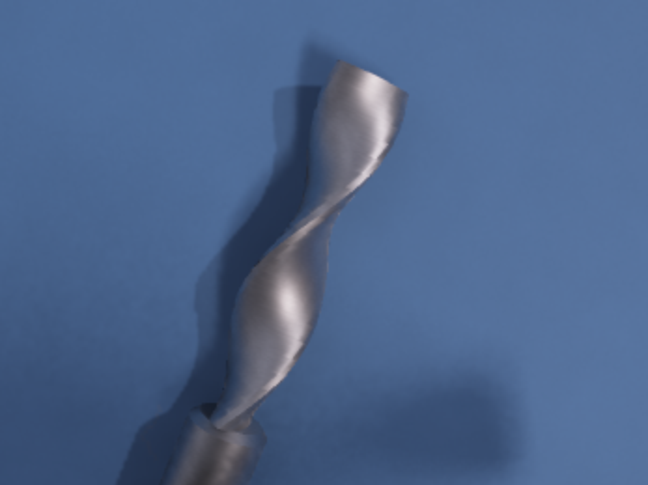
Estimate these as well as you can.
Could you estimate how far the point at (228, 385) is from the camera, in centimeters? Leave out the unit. 12.5
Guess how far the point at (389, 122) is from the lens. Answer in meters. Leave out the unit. 0.120
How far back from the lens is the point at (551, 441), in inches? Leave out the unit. 5.4
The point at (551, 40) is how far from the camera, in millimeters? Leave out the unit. 128
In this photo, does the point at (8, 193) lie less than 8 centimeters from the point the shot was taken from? no
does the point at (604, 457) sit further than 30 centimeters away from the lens no
